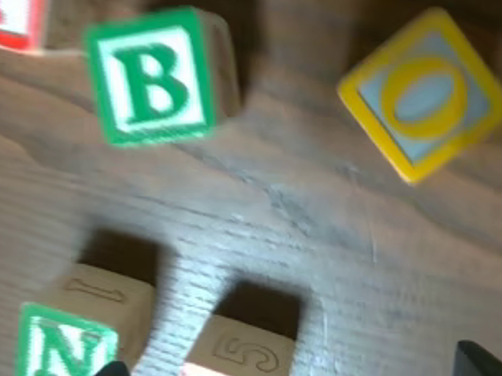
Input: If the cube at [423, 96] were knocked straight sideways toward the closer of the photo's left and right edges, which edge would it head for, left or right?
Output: right
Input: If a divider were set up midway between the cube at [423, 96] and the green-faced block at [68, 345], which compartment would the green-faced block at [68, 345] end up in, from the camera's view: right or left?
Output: left
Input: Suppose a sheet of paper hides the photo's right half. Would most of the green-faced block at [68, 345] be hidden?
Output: no
